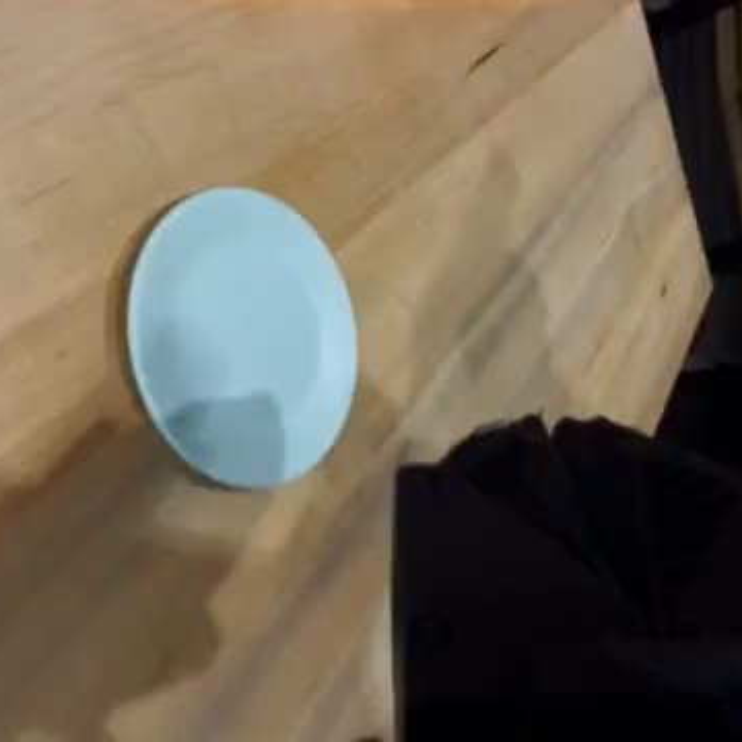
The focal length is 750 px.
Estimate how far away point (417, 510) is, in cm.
15.2
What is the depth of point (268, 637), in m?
0.292
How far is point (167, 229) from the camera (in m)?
0.261
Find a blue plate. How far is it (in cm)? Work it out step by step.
Position in the image: (240, 336)
Edges: (241, 190), (241, 487)
Span in pixels = 487 − 190 = 297 px
Actual span ≈ 11.3 cm
Distance from the camera = focal length × actual span / span in pixels = 750 × 11.3 / 297 = 28.5 cm
